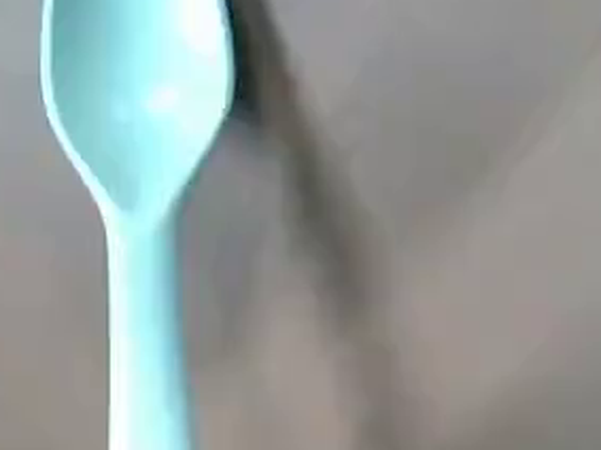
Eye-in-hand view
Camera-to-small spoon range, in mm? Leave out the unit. 138
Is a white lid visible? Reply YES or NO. NO.
